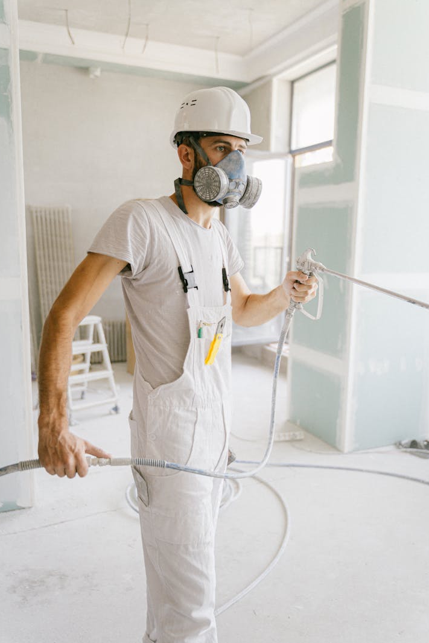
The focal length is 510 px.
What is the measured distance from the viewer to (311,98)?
5.46 meters

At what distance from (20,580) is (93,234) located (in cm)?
432

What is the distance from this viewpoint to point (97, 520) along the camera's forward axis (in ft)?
8.50

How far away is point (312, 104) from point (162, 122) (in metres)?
1.74

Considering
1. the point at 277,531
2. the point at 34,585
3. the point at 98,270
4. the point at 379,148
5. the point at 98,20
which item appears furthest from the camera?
the point at 98,20

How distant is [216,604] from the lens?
6.44 feet

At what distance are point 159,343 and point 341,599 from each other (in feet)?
4.46

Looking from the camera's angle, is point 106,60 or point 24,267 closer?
point 24,267

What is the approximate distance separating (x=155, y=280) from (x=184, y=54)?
16.4 ft

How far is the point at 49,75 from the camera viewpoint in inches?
214

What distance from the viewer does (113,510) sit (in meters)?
2.69

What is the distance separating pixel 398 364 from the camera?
11.6 feet

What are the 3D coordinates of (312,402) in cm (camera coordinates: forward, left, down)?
(375, -72, 59)

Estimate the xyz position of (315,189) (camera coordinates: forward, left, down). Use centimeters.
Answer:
(360, -71, -93)

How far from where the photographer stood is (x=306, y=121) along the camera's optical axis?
5.60 meters

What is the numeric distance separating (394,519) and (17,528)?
1.88 meters

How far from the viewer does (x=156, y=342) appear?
143cm

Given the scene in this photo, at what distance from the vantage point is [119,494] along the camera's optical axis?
9.42 ft

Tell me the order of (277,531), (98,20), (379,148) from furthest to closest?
(98,20) > (379,148) > (277,531)

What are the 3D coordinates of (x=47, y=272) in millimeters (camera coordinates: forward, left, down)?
(5604, 1815, -527)

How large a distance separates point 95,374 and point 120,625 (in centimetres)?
248

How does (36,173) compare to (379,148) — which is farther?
(36,173)
